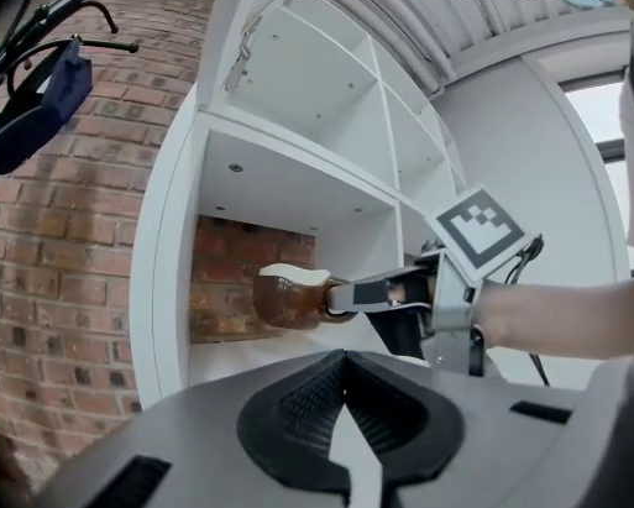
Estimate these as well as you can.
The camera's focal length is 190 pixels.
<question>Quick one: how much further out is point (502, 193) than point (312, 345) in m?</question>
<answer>0.432 meters</answer>
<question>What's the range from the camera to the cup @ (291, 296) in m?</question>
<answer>0.194 meters</answer>
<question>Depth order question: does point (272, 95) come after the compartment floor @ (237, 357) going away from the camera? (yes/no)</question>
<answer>Yes</answer>
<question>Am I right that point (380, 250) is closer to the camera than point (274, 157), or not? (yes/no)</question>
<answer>No</answer>
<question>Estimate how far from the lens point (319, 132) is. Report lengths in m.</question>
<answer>0.505 meters</answer>
